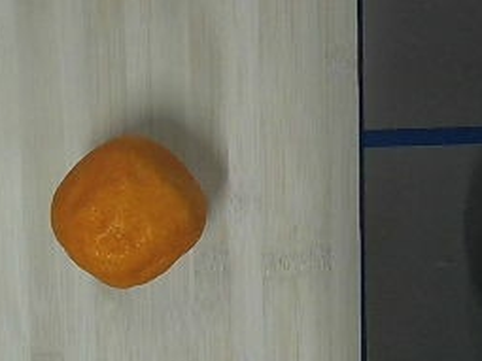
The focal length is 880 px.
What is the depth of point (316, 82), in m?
0.48
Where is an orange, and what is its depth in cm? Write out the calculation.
Position in the image: (131, 212)
Edges: (73, 262), (183, 161)
Size in pixels = √((183 − 73)² + (262 − 161)²) = 149 px
Actual size ≈ 7.6 cm
Distance from the camera = focal length × actual size / size in pixels = 880 × 7.6 / 149 = 44.9 cm
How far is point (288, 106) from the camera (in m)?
0.49
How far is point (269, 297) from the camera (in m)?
0.50
